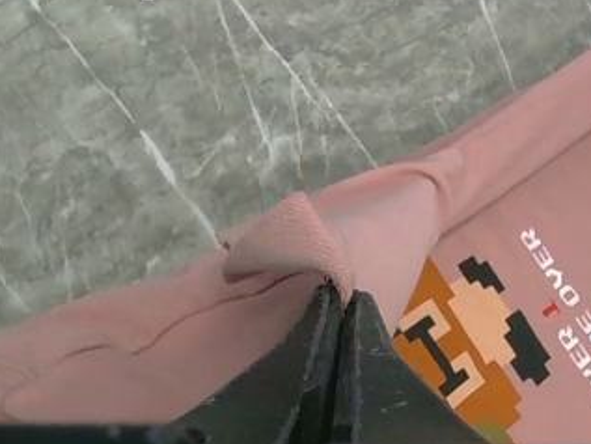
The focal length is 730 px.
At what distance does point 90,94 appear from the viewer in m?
0.370

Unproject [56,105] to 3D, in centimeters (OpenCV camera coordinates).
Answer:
(-11.2, -5.6, 36.1)

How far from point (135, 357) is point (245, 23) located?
209 mm

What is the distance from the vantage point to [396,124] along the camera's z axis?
0.437 metres

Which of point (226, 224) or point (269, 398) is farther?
point (226, 224)

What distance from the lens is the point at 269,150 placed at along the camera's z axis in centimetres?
39.6

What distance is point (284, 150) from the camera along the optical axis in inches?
15.74

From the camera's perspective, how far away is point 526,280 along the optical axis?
0.428 metres

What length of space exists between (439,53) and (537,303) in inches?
6.89

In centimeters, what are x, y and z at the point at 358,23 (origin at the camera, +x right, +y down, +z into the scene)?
(4.0, -12.5, 45.7)

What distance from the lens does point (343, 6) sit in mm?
457

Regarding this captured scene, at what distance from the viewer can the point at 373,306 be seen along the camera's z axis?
132 mm

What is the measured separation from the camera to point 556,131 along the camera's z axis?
1.529 ft

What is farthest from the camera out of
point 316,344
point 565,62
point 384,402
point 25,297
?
point 565,62

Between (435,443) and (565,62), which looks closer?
(435,443)

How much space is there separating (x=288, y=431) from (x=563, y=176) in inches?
17.21

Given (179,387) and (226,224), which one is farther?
(226,224)

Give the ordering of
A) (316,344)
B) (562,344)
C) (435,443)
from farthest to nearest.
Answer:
(562,344), (316,344), (435,443)

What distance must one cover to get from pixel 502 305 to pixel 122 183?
220 millimetres

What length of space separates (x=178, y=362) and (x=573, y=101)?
0.319 m

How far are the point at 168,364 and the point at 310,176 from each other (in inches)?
5.50

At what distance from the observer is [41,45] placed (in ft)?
1.212

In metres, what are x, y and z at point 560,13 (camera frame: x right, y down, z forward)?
(0.204, -0.161, 0.543)
